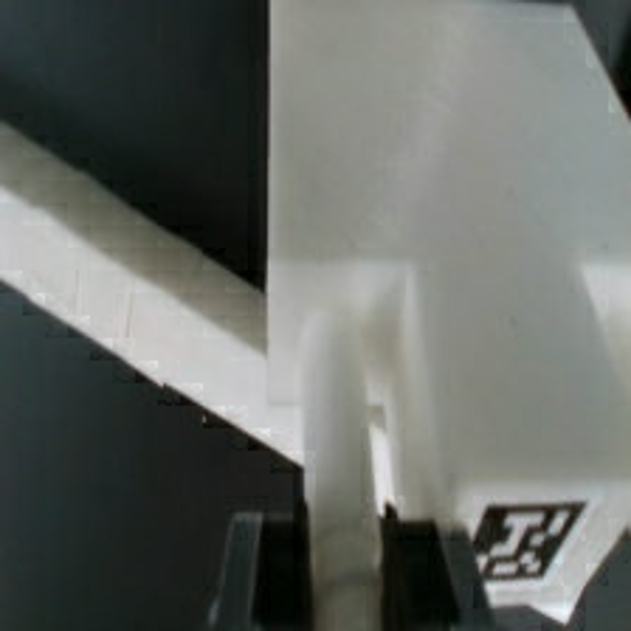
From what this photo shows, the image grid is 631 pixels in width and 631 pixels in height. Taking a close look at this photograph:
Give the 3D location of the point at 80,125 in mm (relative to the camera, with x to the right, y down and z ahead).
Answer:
(-95, -42, 178)

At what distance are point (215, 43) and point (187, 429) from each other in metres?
0.099

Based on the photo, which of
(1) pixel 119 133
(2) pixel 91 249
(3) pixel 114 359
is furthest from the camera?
(3) pixel 114 359

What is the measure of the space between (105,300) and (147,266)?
1.6 cm

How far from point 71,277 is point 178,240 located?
0.132 feet

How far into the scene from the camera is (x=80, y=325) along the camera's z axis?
0.164 metres

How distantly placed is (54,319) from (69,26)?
7.3cm

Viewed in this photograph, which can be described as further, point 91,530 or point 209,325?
point 91,530

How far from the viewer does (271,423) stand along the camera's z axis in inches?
6.66

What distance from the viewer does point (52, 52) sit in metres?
0.172

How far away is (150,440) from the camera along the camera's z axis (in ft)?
0.692

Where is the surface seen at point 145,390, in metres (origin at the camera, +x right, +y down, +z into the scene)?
(-0.080, 0.021, 0.205)

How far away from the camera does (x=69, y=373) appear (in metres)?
0.204

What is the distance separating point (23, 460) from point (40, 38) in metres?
0.116

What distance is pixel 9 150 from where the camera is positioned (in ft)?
0.558

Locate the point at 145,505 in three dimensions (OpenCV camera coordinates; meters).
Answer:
(-0.086, 0.054, 0.220)

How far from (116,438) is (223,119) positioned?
102 millimetres

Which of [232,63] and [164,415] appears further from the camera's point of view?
[164,415]

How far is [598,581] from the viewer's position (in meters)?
0.218

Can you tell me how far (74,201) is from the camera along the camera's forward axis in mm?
168

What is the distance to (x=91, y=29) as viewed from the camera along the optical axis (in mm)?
170

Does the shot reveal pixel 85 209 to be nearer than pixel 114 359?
Yes

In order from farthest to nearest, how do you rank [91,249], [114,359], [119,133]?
[114,359], [119,133], [91,249]
